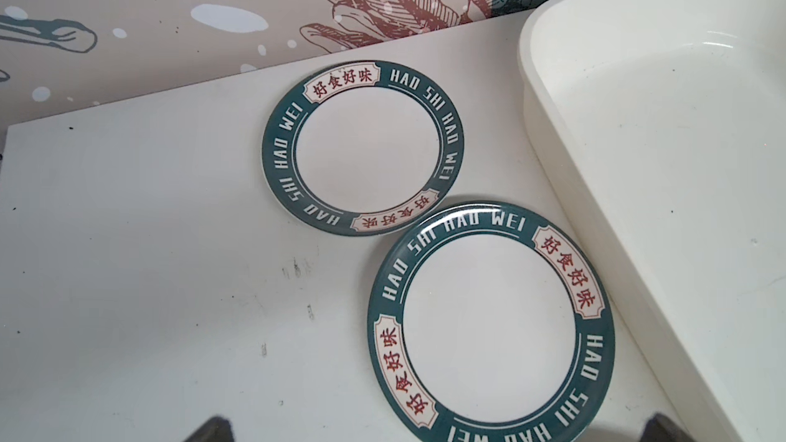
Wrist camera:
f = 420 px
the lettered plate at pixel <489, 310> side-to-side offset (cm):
right by 4.2
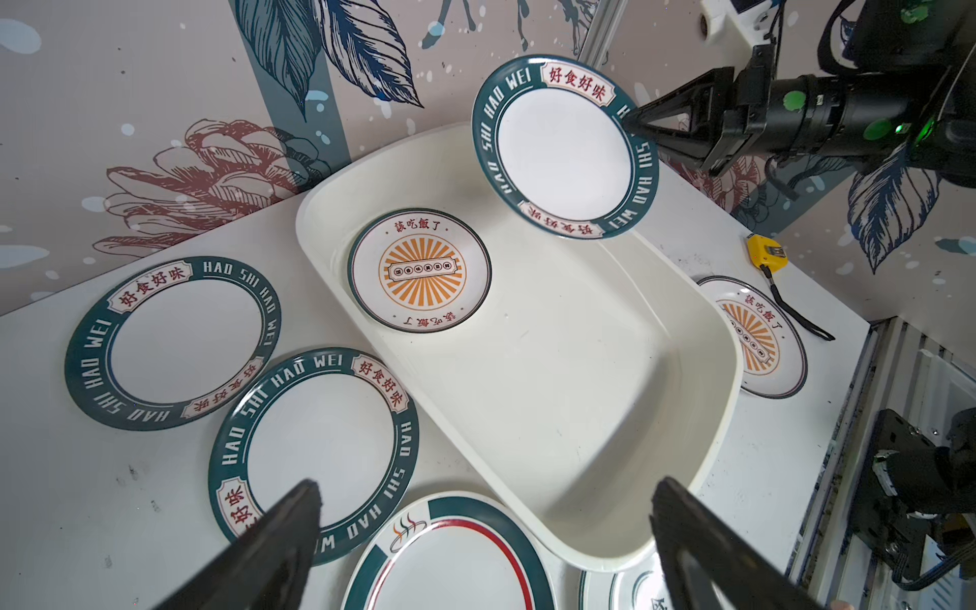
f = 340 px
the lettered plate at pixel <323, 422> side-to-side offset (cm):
left by 16.2
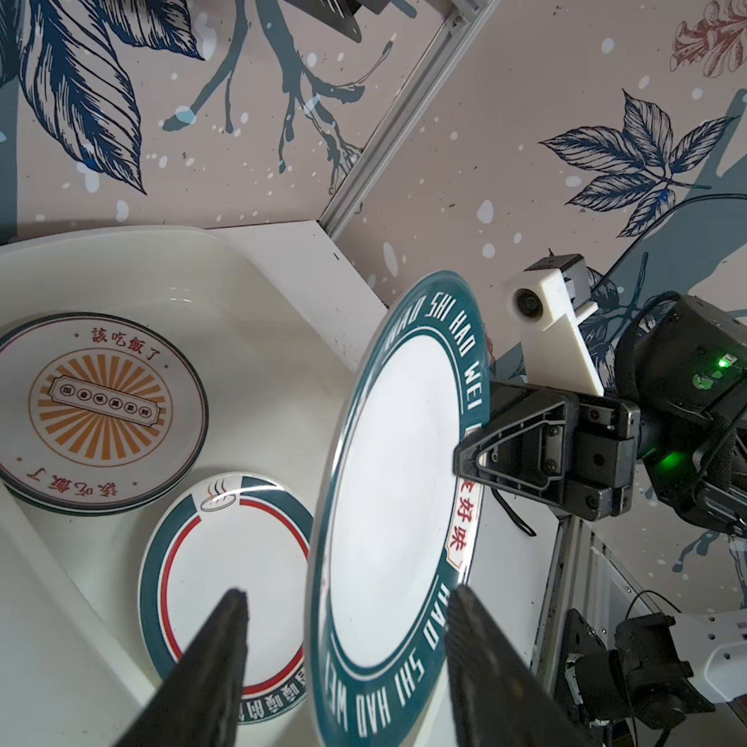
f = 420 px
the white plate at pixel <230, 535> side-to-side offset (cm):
left by 10.3
